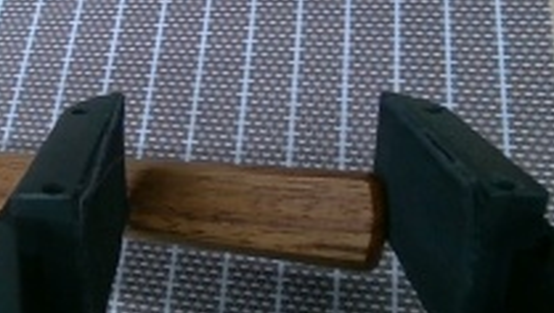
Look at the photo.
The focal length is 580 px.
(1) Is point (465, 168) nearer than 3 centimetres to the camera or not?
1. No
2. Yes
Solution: 1
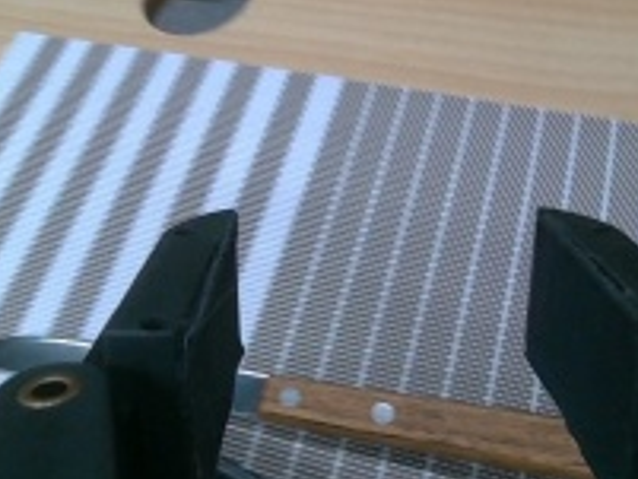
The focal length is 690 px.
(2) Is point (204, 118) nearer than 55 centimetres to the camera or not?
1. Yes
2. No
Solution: 1
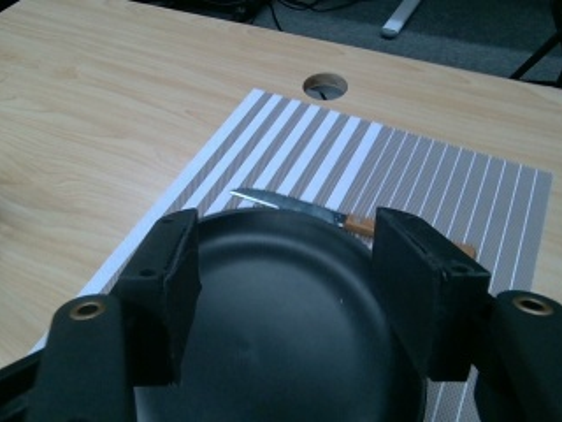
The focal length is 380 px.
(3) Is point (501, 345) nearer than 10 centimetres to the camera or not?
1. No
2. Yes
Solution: 2
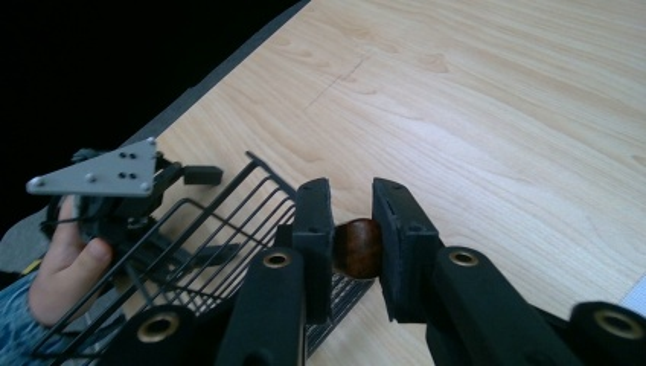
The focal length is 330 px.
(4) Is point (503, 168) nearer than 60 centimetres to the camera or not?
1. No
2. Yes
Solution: 2
